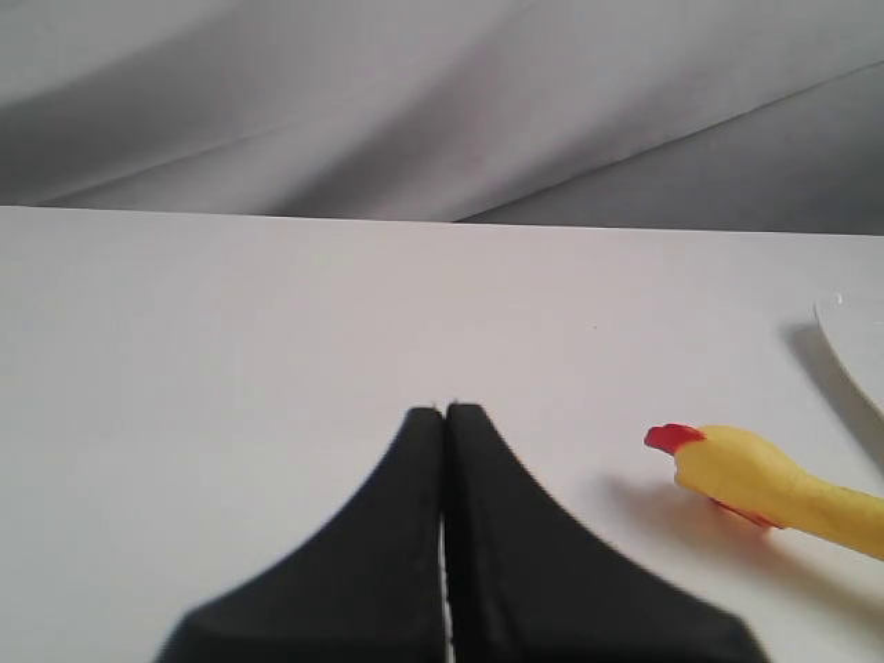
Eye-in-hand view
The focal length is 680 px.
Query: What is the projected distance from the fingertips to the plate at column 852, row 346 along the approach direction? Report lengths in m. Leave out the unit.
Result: 0.313
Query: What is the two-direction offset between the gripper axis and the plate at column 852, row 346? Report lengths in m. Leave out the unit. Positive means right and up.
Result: +0.271, -0.115
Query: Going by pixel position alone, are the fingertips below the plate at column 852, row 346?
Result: yes
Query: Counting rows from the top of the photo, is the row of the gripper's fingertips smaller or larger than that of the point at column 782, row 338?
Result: larger
